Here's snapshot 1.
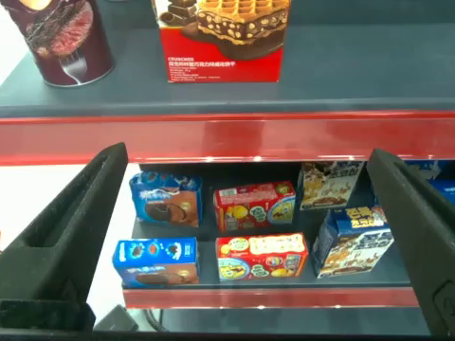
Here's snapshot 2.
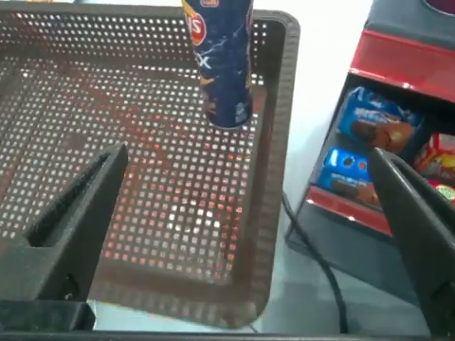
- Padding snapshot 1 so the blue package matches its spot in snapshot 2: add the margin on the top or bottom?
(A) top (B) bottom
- (B)
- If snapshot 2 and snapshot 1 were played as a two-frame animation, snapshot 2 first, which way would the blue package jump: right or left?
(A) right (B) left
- (B)
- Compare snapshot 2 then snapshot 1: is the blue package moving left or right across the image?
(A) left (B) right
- (A)
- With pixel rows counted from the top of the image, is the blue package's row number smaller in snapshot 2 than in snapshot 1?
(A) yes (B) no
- (A)
